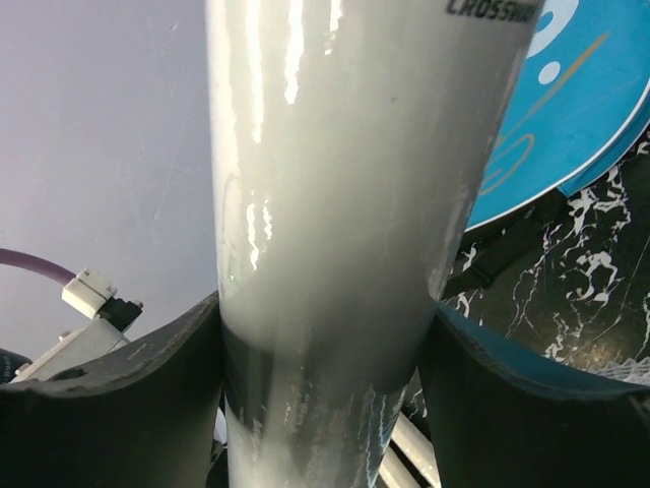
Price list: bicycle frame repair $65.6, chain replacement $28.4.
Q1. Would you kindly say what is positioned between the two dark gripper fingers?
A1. A glossy, pale grey tube is between the two dark gripper fingers.

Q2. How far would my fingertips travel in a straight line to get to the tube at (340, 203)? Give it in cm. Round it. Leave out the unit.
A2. 8

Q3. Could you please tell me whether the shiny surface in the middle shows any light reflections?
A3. Yes, bright streaks of reflected light are visible on its glossy surface.

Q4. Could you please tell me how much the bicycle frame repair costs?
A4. The bicycle frame repair costs $65.6.

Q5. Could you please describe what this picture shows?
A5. The picture shows a close view of a glossy whitish tube with dark lettering between two dark gripper fingers, with a blue rounded object, a black and white marbled surface, a plain grey area and a purple cable around it.

